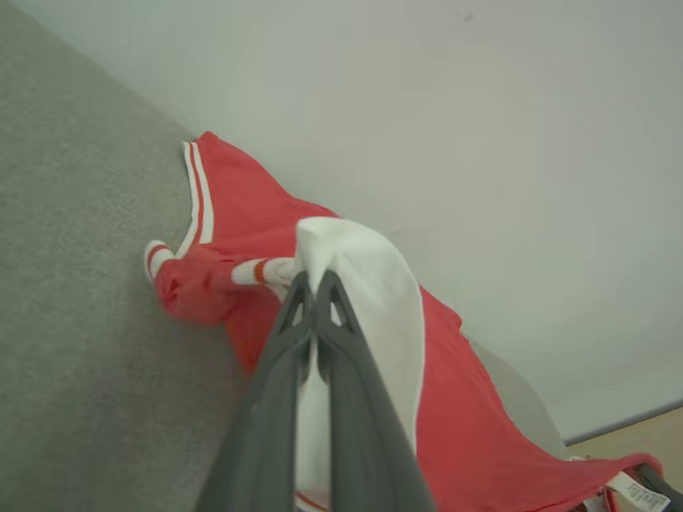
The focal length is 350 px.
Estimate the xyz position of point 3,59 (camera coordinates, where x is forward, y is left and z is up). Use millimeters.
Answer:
(163, 186, 109)

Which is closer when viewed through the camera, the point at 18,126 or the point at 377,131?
the point at 18,126

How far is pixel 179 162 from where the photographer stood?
0.233 m

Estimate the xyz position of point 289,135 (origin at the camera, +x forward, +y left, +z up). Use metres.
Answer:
(0.446, 0.069, 0.158)

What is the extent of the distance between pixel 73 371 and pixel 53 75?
7.40 inches

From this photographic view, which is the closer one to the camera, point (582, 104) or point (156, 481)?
point (156, 481)

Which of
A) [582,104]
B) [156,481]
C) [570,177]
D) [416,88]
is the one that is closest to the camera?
[156,481]

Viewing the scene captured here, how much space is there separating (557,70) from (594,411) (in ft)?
3.424

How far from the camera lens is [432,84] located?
1.405 feet

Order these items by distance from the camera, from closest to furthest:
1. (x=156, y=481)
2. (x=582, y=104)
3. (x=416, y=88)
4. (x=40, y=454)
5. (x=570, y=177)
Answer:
(x=40, y=454), (x=156, y=481), (x=416, y=88), (x=582, y=104), (x=570, y=177)

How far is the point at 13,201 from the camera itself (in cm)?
12.5

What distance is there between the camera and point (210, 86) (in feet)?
1.281

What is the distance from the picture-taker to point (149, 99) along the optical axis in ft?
1.274

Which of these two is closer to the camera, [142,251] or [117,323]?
[117,323]

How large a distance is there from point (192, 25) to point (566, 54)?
0.435 meters

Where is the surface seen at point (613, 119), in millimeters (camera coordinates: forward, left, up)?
(491, -370, 187)

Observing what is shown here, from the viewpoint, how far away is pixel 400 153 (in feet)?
1.599

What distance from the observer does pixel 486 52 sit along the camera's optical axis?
1.348 ft

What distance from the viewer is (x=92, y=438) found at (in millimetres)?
106

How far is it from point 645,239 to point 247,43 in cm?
74.8

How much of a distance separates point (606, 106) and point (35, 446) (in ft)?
2.097

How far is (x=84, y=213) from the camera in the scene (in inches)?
5.79

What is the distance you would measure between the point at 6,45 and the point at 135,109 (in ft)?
0.254
